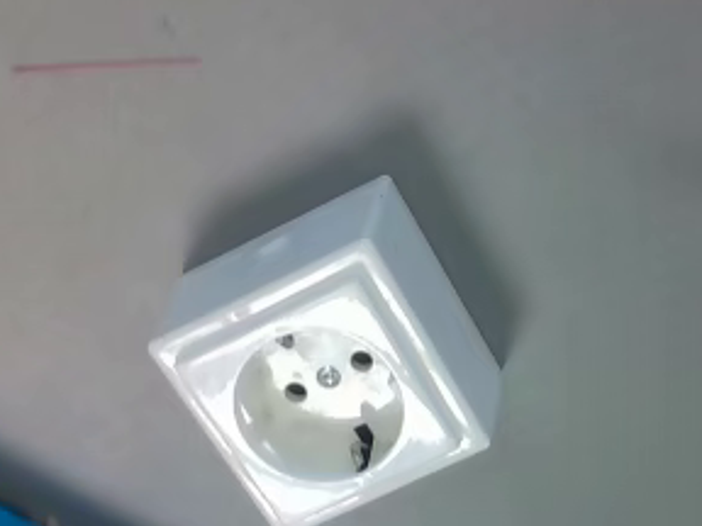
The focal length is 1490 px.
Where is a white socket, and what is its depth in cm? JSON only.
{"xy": [322, 349], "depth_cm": 36.3}
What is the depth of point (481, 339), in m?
0.394
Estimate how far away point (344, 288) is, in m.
0.341
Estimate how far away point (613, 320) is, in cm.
39.8
